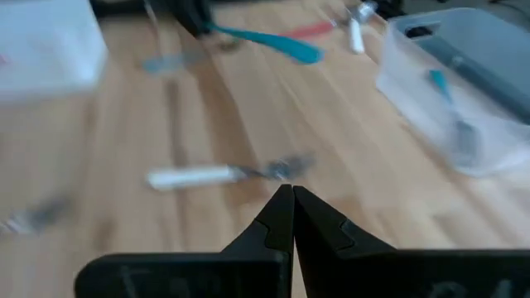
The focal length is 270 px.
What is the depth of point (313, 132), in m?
0.317
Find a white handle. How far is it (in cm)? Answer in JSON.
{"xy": [168, 179], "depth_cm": 26.8}
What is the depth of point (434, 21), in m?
0.347
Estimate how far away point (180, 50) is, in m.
0.438
